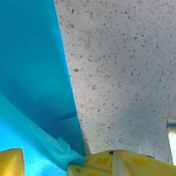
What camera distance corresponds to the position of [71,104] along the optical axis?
191 millimetres

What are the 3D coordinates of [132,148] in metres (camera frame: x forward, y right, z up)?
(0.239, 0.045, -0.062)

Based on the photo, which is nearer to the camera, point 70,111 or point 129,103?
point 70,111

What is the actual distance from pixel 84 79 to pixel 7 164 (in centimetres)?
12.7

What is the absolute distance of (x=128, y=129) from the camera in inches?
9.15

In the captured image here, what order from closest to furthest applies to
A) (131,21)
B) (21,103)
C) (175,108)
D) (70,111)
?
(175,108) < (21,103) < (70,111) < (131,21)

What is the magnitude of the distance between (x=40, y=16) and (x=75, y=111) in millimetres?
84

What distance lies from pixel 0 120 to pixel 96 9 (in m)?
0.12

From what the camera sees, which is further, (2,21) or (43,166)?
(43,166)

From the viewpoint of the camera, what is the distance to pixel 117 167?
87 mm

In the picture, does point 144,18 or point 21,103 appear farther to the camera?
point 144,18

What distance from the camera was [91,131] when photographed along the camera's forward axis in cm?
20.7

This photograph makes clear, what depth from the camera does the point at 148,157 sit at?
0.279 ft

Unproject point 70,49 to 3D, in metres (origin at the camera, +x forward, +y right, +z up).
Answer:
(0.183, -0.015, 0.031)

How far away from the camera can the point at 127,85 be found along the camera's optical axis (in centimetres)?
22.3

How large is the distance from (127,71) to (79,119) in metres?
0.07

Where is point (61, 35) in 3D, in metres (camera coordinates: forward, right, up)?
(0.177, -0.021, 0.043)

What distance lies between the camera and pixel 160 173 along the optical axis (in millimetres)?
74

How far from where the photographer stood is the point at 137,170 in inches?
2.96

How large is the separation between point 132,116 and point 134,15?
99mm

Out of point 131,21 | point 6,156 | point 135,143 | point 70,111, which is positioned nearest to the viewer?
point 6,156

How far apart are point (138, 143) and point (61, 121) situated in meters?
0.10

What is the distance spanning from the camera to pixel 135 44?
0.22 m
